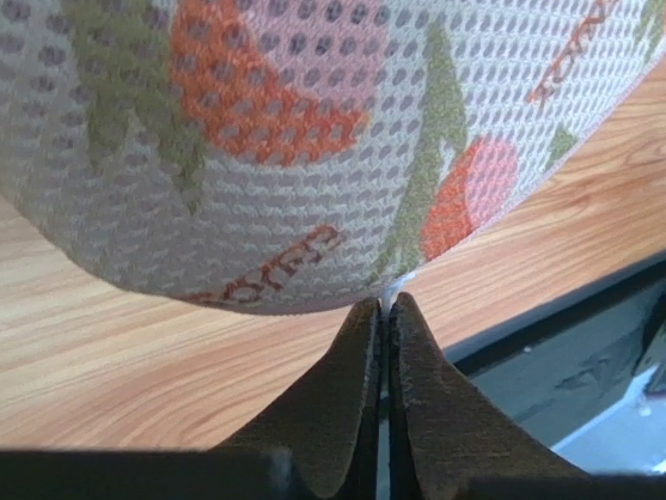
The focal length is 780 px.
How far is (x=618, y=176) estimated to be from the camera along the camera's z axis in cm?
31.0

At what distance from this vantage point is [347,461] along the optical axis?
7.4 cm

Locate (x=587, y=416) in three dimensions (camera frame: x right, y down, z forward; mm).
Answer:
(161, 105, 484)

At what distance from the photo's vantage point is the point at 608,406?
502 mm

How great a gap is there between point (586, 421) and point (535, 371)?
0.138 metres

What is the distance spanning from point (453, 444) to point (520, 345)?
28.8 centimetres

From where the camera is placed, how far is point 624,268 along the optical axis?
15.46 inches

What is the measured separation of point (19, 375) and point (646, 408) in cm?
50.5

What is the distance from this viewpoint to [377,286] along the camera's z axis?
0.403 feet

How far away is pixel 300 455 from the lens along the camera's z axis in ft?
0.251

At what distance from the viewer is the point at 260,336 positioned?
222 millimetres

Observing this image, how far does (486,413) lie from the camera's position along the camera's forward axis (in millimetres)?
89

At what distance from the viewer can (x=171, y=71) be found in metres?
0.080

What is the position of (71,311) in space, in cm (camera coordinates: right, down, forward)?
(-5.6, 1.3, 17.2)

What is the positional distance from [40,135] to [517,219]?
0.217 meters

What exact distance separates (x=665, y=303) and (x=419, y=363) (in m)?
0.388

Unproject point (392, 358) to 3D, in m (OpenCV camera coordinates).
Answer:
(0.009, 0.015, 0.109)

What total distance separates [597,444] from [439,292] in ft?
1.110
